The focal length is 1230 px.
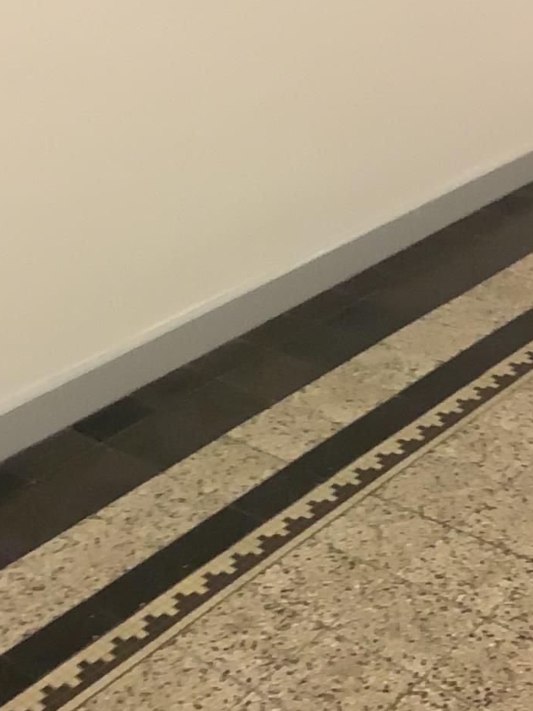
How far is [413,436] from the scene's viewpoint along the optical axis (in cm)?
281

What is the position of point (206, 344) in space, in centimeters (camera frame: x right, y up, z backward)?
(-16, 3, -321)

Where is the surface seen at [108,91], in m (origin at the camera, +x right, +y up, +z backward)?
(-0.36, 0.60, -2.75)

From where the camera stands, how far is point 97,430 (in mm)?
2870

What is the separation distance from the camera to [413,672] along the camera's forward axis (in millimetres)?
2095

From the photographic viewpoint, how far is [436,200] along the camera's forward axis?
3.89m

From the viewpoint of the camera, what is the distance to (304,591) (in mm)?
2303

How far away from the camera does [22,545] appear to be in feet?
8.08

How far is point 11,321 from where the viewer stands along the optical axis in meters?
2.71

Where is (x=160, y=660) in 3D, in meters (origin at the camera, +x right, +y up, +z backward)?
(-0.18, -0.53, -2.14)

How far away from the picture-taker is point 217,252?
10.5 ft

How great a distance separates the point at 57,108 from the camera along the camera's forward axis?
8.68ft
